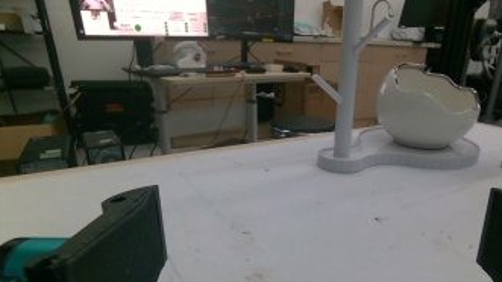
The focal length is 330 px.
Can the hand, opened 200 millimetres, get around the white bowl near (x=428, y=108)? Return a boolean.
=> true
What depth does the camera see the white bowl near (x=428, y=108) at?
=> 402 millimetres
